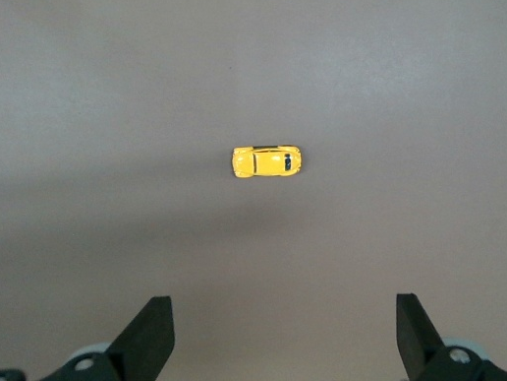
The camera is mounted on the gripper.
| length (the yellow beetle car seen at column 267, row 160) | 10.2 cm. |
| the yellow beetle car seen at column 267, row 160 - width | 4.4 cm. |
